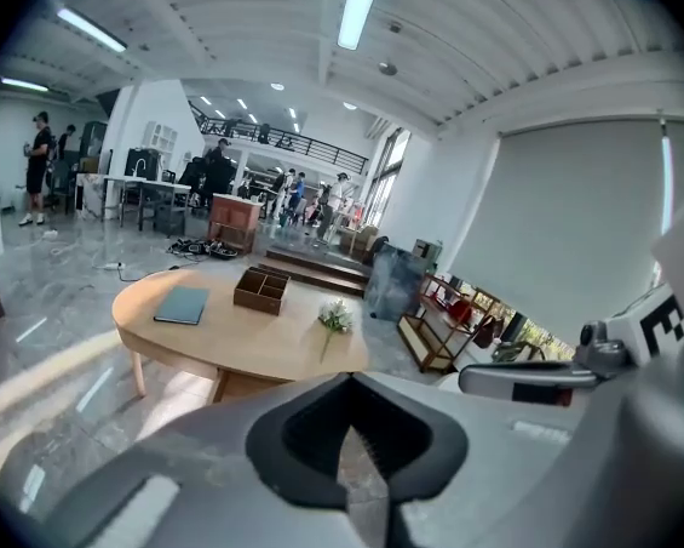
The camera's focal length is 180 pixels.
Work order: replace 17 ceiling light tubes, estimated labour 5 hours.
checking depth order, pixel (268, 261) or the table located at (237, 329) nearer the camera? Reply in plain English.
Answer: Measured from the camera, the closer of pixel (268, 261) and the table located at (237, 329) is the table located at (237, 329).
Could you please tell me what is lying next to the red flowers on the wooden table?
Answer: The flowers on the table are actually white with green foliage, not red.
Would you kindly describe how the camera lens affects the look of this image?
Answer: The image has strong wide-angle distortion, with curved lines and dark corners.
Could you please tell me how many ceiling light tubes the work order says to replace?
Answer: The work order says to replace 17 ceiling light tubes.
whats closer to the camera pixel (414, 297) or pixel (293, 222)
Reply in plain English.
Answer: Between pixel (414, 297) and pixel (293, 222), the lens is nearest to pixel (414, 297).
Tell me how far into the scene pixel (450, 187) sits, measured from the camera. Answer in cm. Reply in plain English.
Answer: Pixel (450, 187) sits 193 centimeters from the camera.
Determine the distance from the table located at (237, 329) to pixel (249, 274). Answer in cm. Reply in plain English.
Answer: The distance from the table located at (237, 329) to pixel (249, 274) is 26 centimeters.
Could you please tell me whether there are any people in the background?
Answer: Yes, there are.
